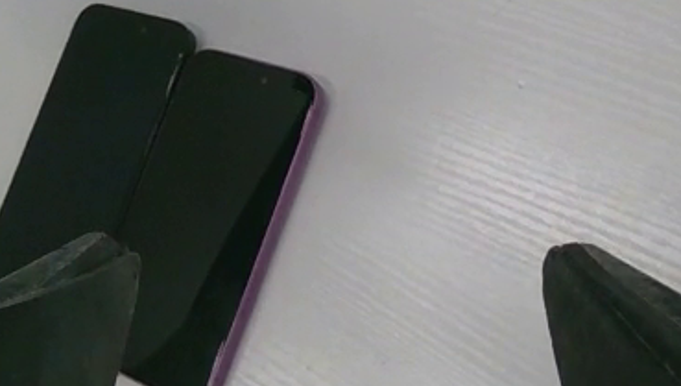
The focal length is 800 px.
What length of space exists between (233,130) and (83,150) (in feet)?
0.257

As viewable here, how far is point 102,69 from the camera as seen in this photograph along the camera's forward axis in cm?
37.9

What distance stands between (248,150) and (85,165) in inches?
3.31

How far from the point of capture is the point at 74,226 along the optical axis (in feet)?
1.197

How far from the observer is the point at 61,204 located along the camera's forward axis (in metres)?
0.370

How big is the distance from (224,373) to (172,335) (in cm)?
2.8

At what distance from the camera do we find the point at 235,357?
33.2 cm

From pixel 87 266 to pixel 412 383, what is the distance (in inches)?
7.81

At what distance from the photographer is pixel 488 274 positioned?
30.3 cm

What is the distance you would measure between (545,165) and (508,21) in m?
0.063

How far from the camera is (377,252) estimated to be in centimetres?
32.0

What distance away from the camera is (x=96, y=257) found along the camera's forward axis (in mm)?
132

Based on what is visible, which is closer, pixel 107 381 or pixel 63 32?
pixel 107 381

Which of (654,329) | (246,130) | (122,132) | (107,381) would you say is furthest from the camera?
(122,132)

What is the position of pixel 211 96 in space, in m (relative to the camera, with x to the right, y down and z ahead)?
(-0.057, -0.043, 0.353)

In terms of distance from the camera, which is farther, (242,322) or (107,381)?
(242,322)

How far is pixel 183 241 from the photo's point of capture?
13.50 inches

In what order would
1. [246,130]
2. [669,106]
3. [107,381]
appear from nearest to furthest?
[107,381], [669,106], [246,130]

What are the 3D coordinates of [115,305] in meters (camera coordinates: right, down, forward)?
(-0.039, 0.019, 0.140)

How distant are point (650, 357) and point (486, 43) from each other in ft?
0.790

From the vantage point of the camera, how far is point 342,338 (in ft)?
1.042

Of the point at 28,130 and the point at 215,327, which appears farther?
the point at 28,130

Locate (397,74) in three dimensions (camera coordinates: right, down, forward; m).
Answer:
(0.024, -0.050, 0.334)
